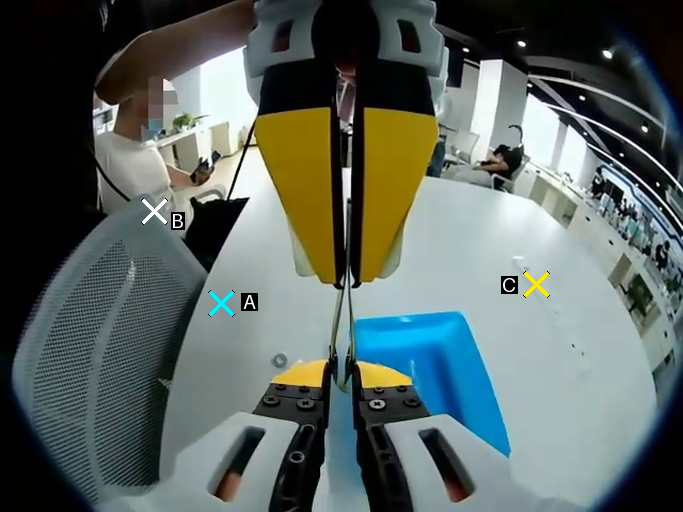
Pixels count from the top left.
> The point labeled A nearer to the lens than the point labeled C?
Yes
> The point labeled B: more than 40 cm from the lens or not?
No
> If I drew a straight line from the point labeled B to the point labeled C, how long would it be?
About 65.6 cm, straight-line.
